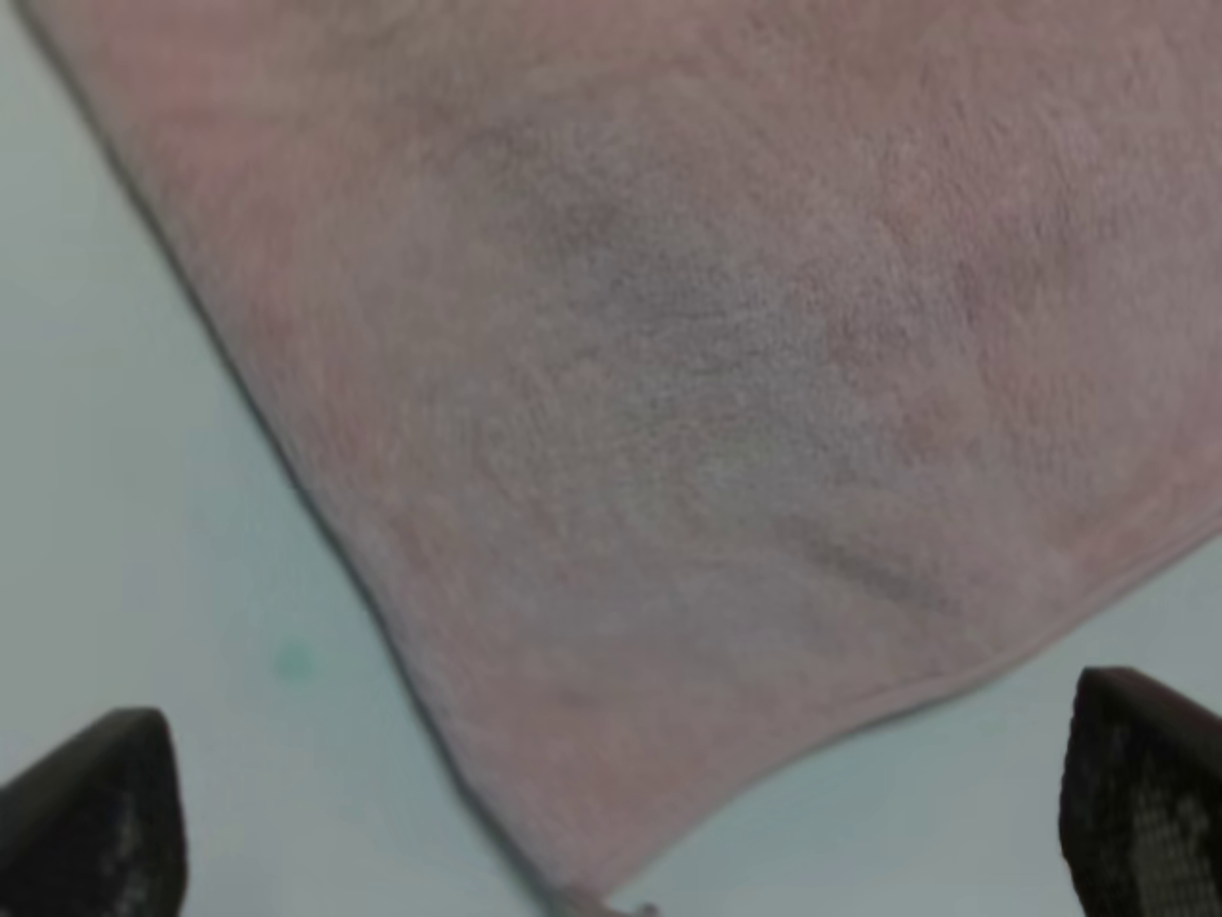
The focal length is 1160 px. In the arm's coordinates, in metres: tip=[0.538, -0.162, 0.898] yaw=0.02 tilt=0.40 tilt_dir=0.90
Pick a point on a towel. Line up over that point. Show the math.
Towel: pixel (669, 383)
Going straight down, the gripper lands at: (439, 541)
Error right in the image ≈ 0.049 m
Error up in the image ≈ 0.035 m
Image right, in the arm's axes = (cos(yaw), sin(yaw)) = (cos(0.02), sin(0.02)) = (1.000, 0.020)
Image up, in the arm's axes = (-sin(yaw), cos(yaw)) = (-0.020, 1.000)
Move = error right × image right + error up × image up = 0.049 × (1.000, 0.020) + 0.035 × (-0.020, 1.000) = (0.048, 0.036) m
Target = tip + move = (0.538, -0.162) + (0.048, 0.036) = (0.586, -0.126) m
Length of the move = √(0.048² + 0.036²) = 0.060 m
Lined up already (within 0.02 m)? 0.060 ≥ 0.02, so no
